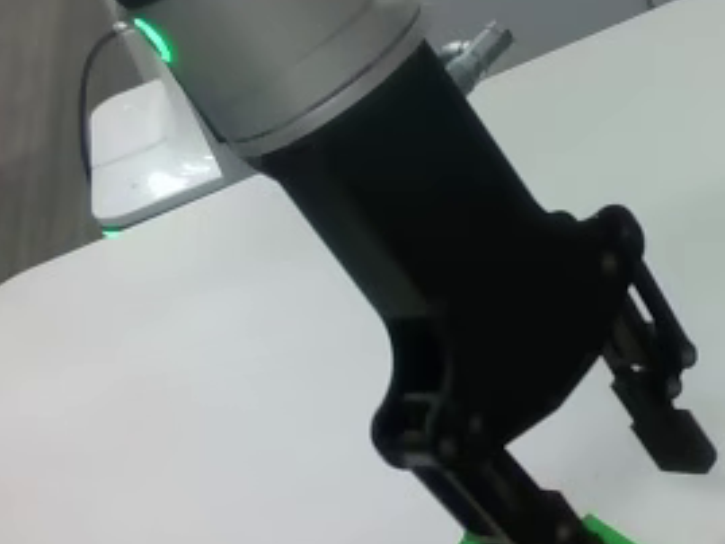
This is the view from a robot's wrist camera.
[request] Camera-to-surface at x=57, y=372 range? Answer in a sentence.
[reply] The surface at x=57, y=372 is at a depth of 66.5 centimeters.
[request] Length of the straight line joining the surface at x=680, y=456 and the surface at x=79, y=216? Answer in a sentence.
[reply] The 3D distance between the surface at x=680, y=456 and the surface at x=79, y=216 comes to 208.3 centimeters.
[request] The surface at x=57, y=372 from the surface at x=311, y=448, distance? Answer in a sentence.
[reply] The straight-line distance between the surface at x=57, y=372 and the surface at x=311, y=448 is 15.0 centimeters.
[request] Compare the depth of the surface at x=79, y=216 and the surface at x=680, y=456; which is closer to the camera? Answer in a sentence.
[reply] Between the surface at x=79, y=216 and the surface at x=680, y=456, the one that comes first in depth is the surface at x=680, y=456.
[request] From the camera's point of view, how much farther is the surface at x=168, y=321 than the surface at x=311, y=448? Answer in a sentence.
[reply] The surface at x=168, y=321 is more remote from the camera than the surface at x=311, y=448 by 10.7 centimeters.
